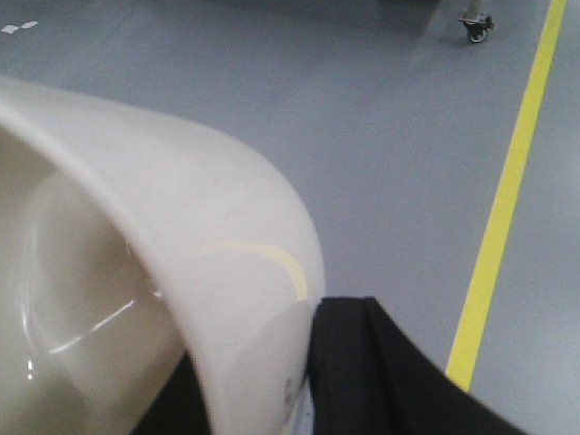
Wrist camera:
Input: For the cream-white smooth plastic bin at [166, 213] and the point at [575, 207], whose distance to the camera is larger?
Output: That would be the point at [575, 207].
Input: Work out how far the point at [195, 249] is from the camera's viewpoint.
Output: About 9 centimetres.
